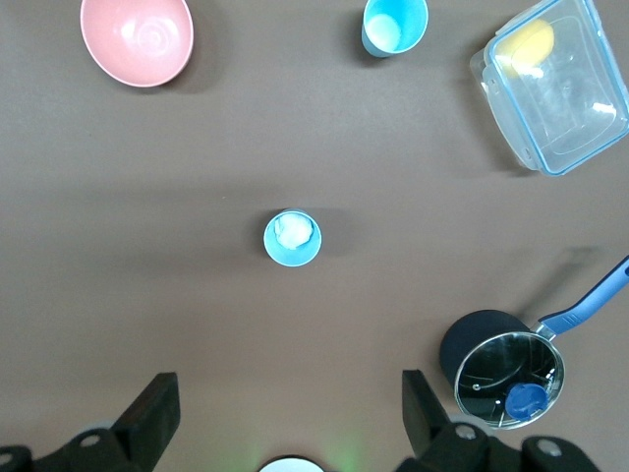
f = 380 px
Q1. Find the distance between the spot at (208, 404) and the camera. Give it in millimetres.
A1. about 671 millimetres

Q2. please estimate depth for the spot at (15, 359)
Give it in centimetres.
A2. about 63.5 centimetres

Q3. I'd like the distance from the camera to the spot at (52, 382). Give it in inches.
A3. about 25.6 inches

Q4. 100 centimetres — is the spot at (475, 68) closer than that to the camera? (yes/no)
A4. yes

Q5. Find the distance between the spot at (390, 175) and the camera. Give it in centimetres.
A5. about 57.2 centimetres

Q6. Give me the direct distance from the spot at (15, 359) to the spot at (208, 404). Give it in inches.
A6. about 13.0 inches

